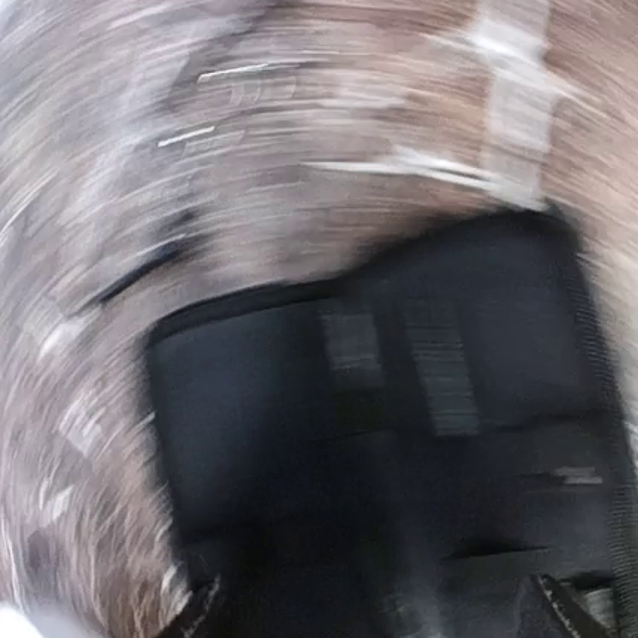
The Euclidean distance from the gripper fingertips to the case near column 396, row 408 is 10.9 cm.
